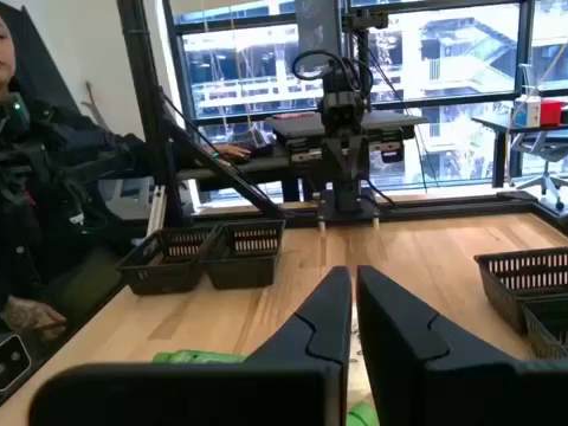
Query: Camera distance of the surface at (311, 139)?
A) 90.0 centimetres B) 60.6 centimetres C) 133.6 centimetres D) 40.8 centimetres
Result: B)
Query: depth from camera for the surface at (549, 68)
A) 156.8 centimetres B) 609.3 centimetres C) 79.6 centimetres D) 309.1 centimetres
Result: D)
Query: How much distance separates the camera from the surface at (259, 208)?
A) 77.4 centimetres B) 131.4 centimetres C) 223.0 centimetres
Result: A)
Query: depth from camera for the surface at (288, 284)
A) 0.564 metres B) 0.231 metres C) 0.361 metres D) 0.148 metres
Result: A)
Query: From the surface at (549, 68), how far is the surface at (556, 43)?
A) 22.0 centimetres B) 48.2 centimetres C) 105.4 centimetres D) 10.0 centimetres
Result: A)
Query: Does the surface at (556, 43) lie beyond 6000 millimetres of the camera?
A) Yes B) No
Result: B)
